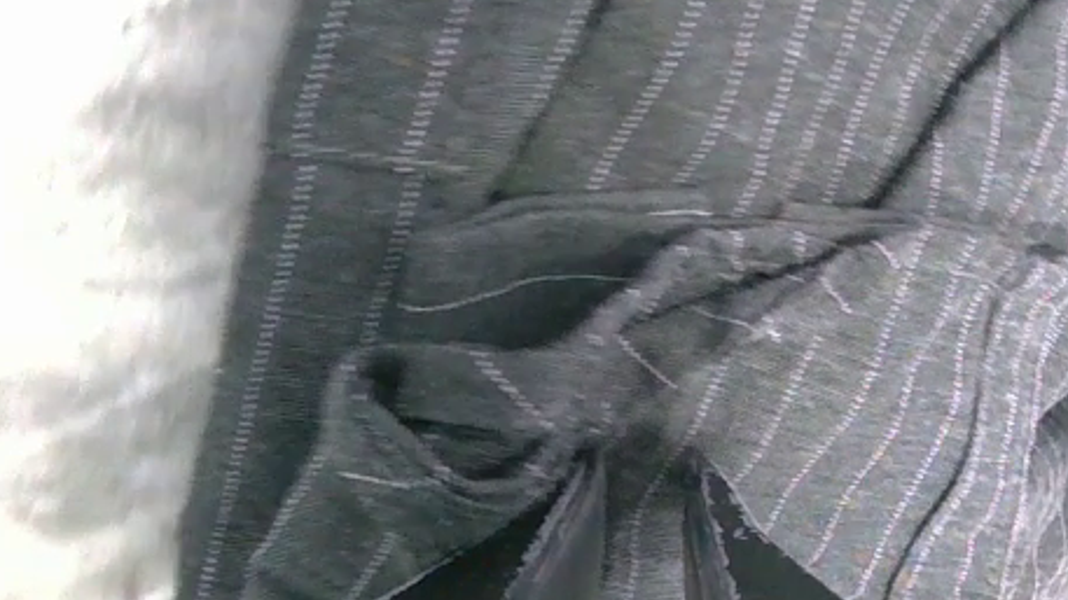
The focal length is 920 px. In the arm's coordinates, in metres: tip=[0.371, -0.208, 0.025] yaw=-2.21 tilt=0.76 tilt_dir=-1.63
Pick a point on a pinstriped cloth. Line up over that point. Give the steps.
Pinstriped cloth: at (784, 138)
Spot straight below the gripper: (635, 474)
Error right in the image ~ 0.031 m
Error up in the image ~ 0.050 m
Image right, in the arm's axes = (cos(yaw), sin(yaw)) = (cos(-2.21), sin(-2.21)) = (-0.597, -0.803)
Image up, in the arm's axes = (-sin(yaw), cos(yaw)) = (0.803, -0.597)
Move = error right * image right + error up * image up = 0.031 * (-0.597, -0.803) + 0.050 * (0.803, -0.597) = (0.022, -0.055) m
New position = tip + move = (0.371, -0.208) + (0.022, -0.055) = (0.393, -0.263) m
Length of the move = sqrt(0.022**2 + (-0.055)**2) = 0.059 m
Lined up before moving (within 0.02 m)? 0.059 >= 0.02, so no
